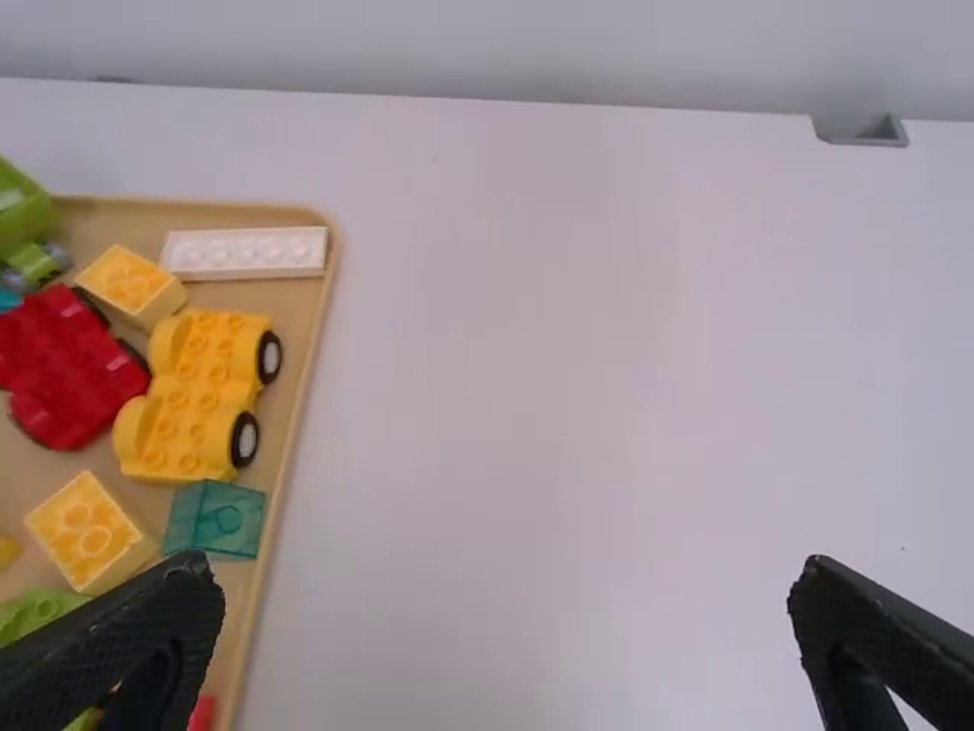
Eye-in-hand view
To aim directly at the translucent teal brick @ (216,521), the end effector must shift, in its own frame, down.
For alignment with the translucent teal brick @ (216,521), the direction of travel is left.
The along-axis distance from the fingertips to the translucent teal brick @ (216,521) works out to 14.4 cm.
